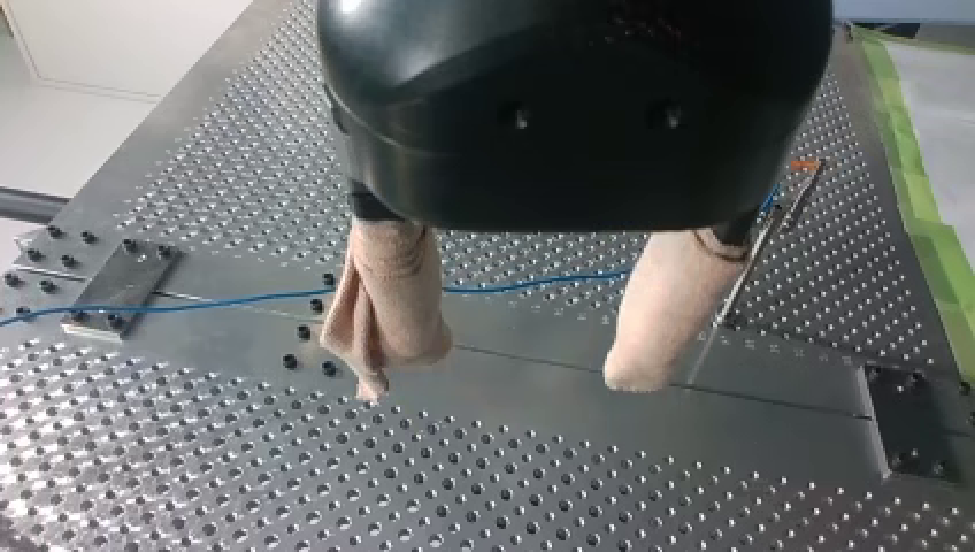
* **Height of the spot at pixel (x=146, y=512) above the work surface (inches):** 0
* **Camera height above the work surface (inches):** 17
